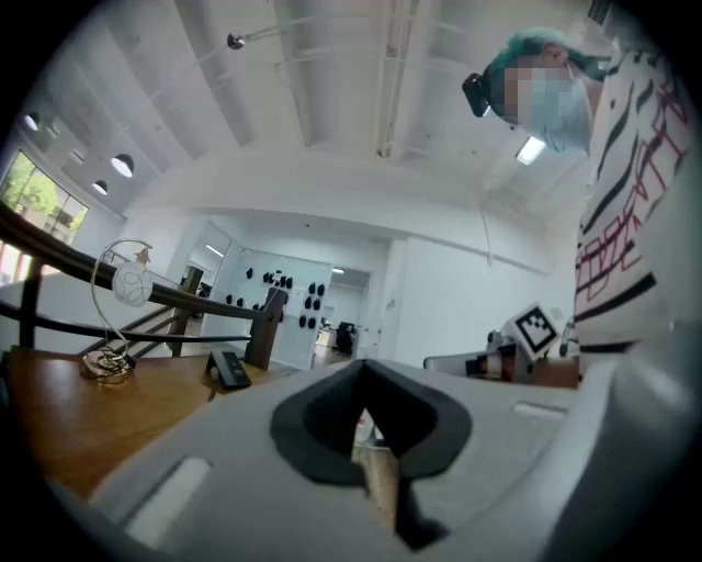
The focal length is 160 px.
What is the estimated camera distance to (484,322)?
1.611 m

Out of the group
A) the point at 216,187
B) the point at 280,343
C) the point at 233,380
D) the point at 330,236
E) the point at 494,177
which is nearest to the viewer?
the point at 233,380

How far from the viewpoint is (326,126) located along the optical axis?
204.5 cm

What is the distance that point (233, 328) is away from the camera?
11.202 feet

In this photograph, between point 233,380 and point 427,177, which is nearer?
point 233,380

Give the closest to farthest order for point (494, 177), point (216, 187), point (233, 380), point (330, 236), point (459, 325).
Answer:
1. point (233, 380)
2. point (459, 325)
3. point (494, 177)
4. point (216, 187)
5. point (330, 236)

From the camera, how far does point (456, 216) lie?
6.345 ft

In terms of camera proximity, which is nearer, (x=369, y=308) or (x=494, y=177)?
(x=494, y=177)

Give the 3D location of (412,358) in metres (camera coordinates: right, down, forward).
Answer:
(0.548, 0.792, 1.520)

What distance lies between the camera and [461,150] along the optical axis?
1.818m

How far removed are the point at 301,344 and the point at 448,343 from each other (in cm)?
303.1

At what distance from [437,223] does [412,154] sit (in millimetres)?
1241

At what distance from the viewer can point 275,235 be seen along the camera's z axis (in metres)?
4.106

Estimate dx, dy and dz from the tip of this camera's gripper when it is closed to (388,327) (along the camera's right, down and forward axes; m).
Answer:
(0.397, 0.584, 2.000)

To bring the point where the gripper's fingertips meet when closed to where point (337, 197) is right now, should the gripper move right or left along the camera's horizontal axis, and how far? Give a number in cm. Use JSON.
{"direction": "left", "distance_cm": 27.1}

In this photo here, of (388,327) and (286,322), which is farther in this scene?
(286,322)

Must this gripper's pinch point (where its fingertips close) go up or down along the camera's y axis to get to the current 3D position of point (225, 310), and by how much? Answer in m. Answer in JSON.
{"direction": "down", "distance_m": 0.156}

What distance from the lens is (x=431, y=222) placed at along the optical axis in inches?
74.07

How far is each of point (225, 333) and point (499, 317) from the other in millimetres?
5223

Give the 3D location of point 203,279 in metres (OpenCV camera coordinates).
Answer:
(-4.396, 0.004, 3.716)

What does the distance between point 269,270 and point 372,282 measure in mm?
2610

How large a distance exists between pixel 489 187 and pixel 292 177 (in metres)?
3.080

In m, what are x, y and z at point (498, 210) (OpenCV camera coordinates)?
(2.229, -1.098, 2.055)

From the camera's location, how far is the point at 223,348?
2719mm

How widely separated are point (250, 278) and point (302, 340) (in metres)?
2.094

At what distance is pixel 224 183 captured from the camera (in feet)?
7.098

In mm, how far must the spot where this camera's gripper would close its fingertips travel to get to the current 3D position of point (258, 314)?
1569
